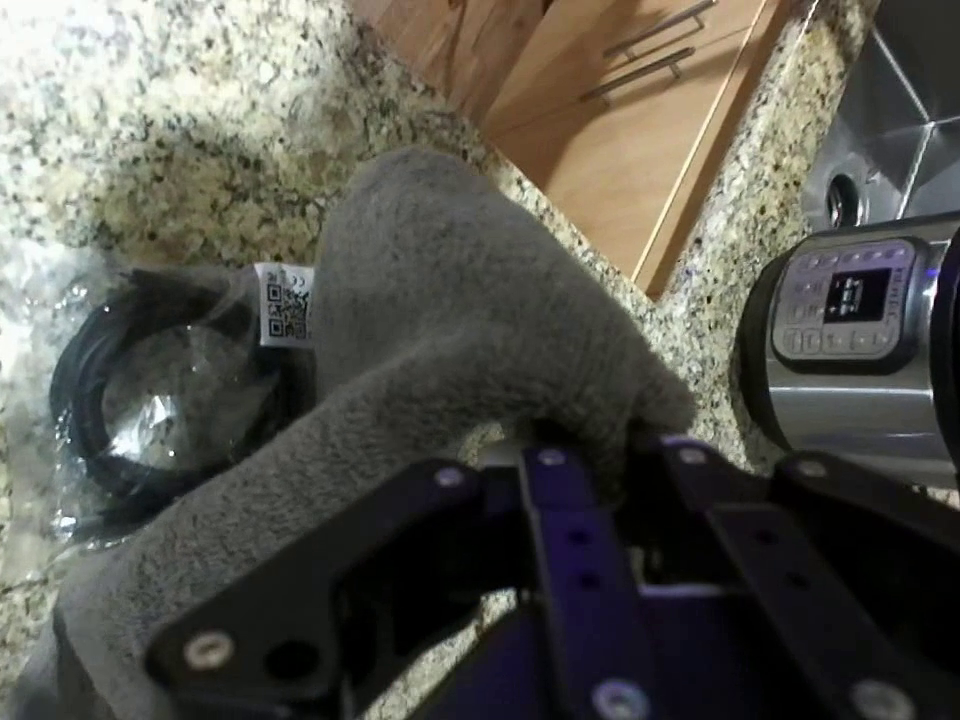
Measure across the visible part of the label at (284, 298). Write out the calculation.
Real span ≈ 4.9 cm
Edge pixels: (284, 264), (284, 347)
Apparent span = 347 - 264 = 83 px
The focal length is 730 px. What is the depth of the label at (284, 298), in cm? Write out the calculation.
Distance from the camera = focal length · real span / apparent span = 730 · 4.9 / 83 = 43.1 cm
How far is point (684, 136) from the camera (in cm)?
83.7
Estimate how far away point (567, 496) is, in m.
0.114
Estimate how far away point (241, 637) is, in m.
0.086
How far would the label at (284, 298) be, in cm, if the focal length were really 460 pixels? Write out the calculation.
Distance from the camera = focal length · real span / apparent span = 460 · 4.9 / 83 = 27.2 cm
